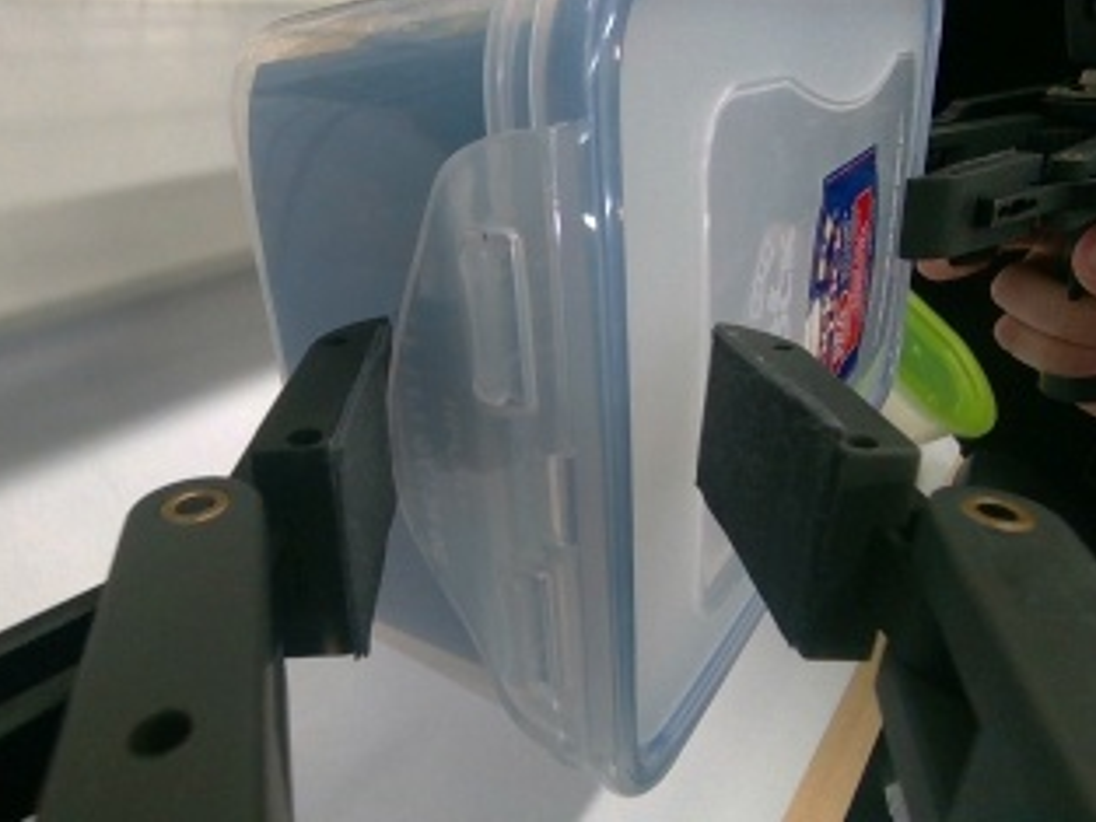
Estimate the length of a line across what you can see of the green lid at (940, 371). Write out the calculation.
Physical size ≈ 3.7 cm
Edges: (910, 402), (964, 347)
Size in pixels = √((964 - 910)² + (402 - 347)²) = 77 px
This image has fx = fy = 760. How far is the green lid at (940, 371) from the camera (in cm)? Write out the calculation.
Depth = focal length × physical size / size in pixels = 760 × 3.7 / 77 = 36.5 cm
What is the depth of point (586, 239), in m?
0.097
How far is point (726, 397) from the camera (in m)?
0.107
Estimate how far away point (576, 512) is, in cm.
11.1
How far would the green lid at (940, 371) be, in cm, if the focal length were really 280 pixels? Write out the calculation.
Depth = focal length × physical size / size in pixels = 280 × 3.7 / 77 = 13.5 cm
